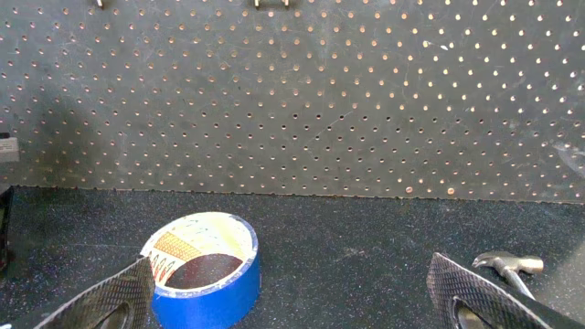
Would a small pan to the right move the hammer seen at (507, 265) closer to the edge of the picture?
no
Nudging the blue tape roll seen at (203, 270) sideways with fingers on its right side in the camera's view: away from the gripper or toward the gripper?
away from the gripper
Is the gripper's horizontal pixel coordinate larger or smaller than the hammer seen at (507, 265)'s, when x is measured from the right edge of the camera image?
larger
